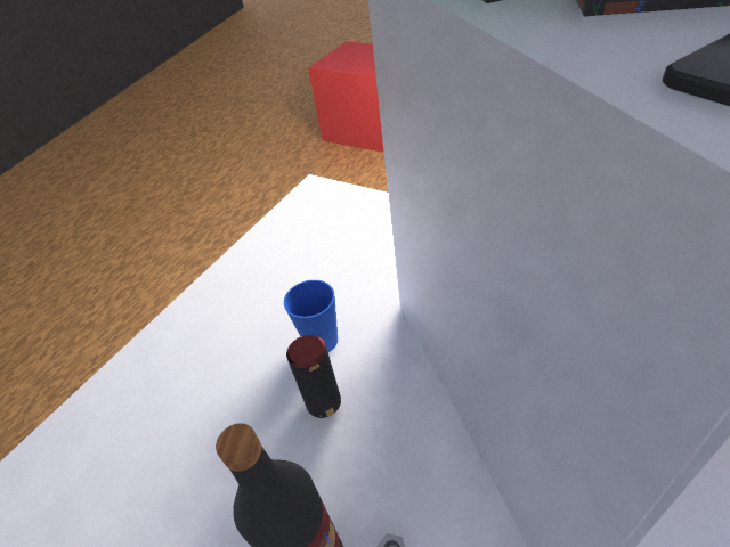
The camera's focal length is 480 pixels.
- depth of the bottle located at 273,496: 40 cm
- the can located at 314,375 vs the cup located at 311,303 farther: the cup
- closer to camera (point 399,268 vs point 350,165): point 399,268
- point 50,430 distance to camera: 74 cm
